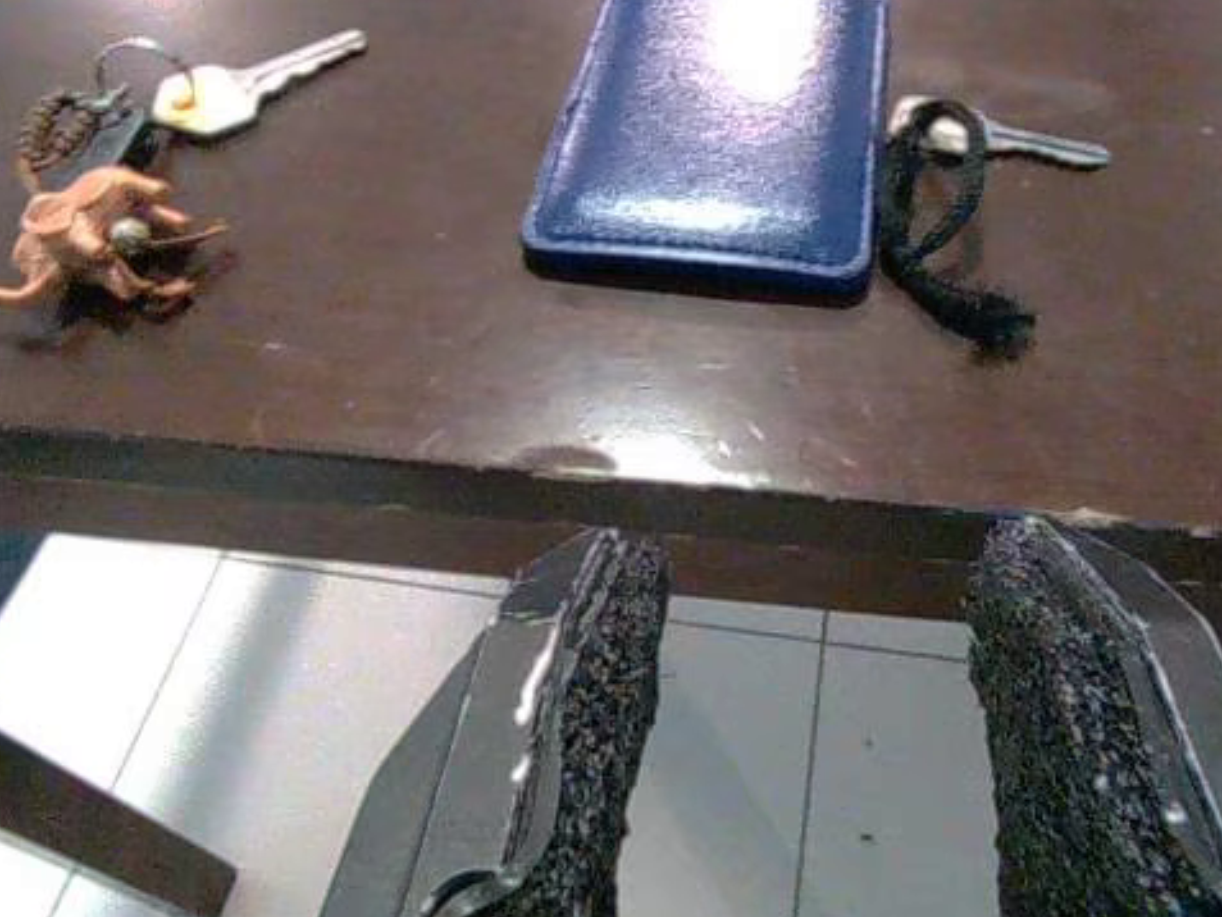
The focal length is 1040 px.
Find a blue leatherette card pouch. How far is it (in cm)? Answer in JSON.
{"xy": [710, 154], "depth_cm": 21.8}
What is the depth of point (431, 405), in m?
0.19
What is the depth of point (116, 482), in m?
0.20
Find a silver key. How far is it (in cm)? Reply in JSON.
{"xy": [226, 98], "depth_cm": 23.7}
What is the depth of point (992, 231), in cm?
21.9
